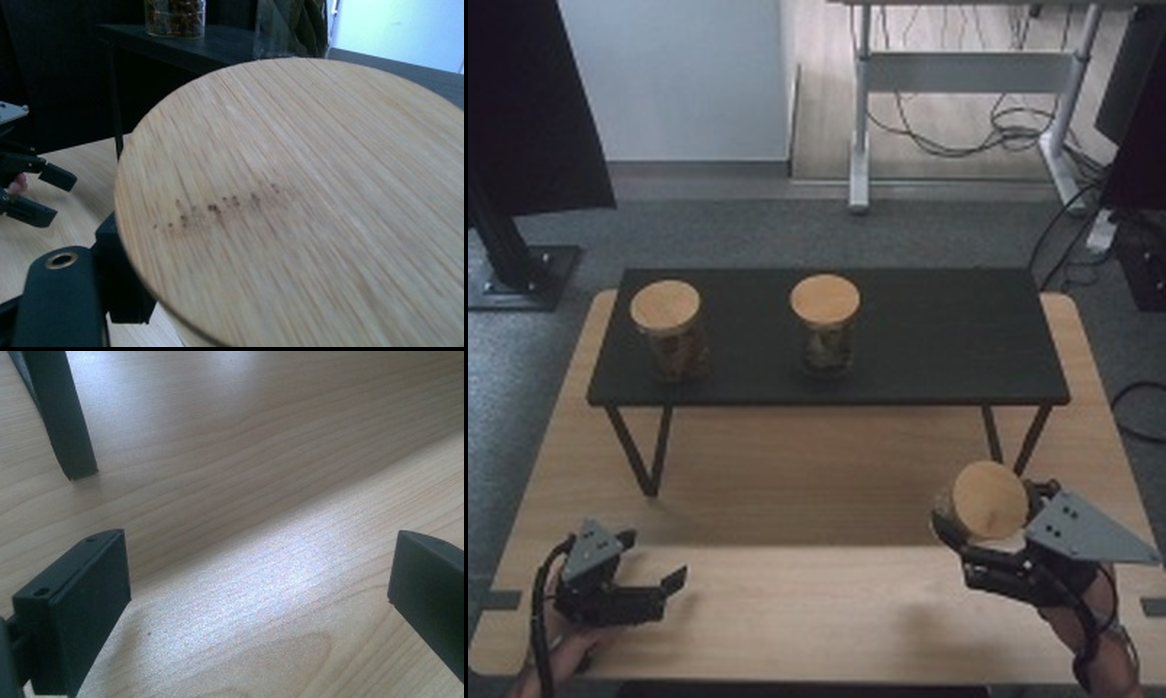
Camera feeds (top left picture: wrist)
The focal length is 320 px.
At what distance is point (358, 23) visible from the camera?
165.8 cm

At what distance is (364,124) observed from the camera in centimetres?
7.1

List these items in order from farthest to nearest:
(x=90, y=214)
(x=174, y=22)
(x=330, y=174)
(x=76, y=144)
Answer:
(x=76, y=144), (x=90, y=214), (x=174, y=22), (x=330, y=174)

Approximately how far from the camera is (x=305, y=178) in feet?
0.200

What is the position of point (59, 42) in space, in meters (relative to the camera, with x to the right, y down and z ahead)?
(-0.598, -0.460, 1.148)

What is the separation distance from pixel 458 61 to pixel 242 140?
182.0 centimetres

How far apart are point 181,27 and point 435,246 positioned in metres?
0.337

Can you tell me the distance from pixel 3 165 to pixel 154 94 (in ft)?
3.752

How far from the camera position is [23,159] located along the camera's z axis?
1.302ft

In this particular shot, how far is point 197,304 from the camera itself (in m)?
0.046

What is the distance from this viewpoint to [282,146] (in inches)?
2.67

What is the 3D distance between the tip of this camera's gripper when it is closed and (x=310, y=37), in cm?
16.9

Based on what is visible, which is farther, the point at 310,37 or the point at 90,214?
the point at 90,214

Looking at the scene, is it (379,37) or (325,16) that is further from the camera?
(379,37)

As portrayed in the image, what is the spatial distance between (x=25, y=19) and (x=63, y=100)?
0.924ft

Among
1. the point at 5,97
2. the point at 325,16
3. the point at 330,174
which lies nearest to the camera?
the point at 330,174

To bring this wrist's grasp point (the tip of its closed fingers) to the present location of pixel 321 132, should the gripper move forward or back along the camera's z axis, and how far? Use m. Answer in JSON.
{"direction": "back", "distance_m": 0.041}

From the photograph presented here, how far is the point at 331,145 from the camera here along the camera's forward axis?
67 mm

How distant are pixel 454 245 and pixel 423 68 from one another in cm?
32.0

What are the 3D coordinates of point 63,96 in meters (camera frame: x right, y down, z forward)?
(-0.629, -0.291, 1.228)

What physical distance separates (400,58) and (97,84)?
4.830ft

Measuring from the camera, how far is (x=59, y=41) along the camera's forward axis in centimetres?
114.7

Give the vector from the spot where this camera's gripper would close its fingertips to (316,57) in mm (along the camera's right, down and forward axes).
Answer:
(49, -98, 131)

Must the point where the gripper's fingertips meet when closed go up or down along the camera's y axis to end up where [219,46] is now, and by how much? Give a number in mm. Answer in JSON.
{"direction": "up", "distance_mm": 130}

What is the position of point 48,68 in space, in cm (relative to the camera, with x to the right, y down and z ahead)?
(-64.4, -37.2, 116.1)

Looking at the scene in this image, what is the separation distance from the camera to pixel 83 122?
131.9cm
